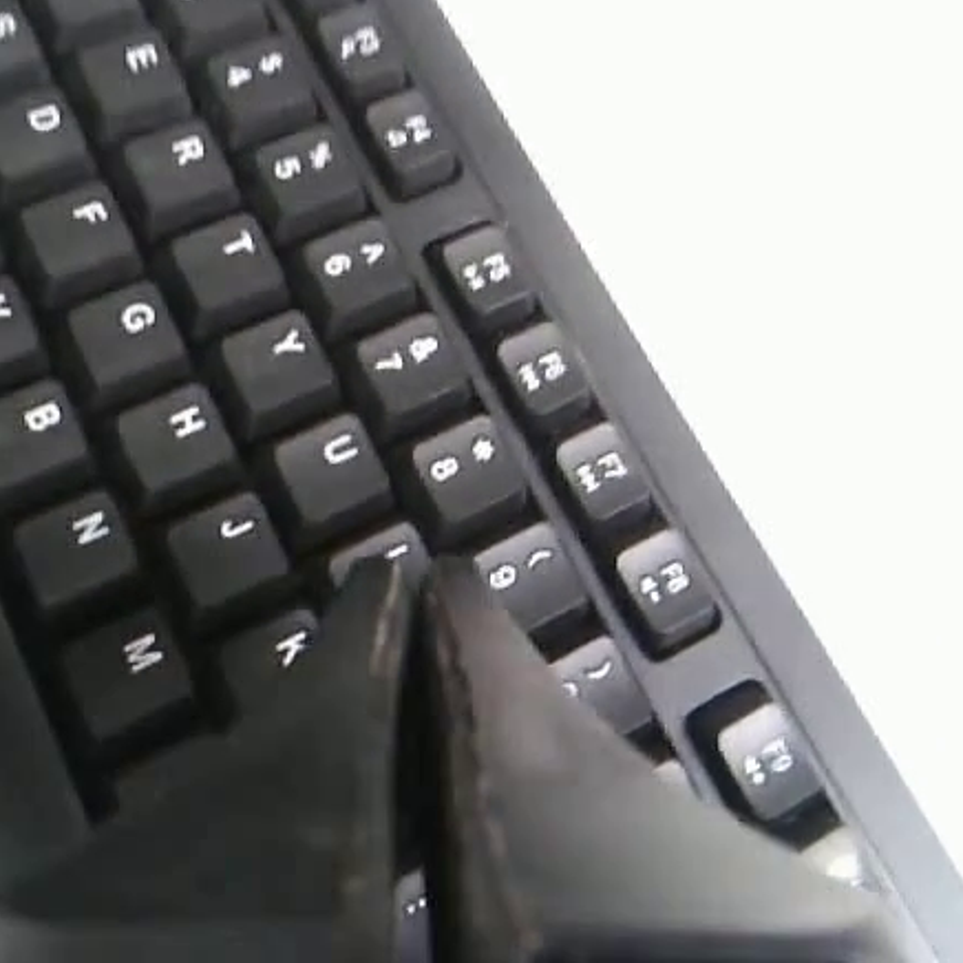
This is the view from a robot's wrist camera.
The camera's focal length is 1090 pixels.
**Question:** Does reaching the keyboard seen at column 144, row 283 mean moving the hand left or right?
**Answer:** left

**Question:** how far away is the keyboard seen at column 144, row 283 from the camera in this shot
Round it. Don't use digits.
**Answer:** seventeen centimetres

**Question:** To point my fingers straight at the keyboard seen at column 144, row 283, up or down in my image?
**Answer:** up

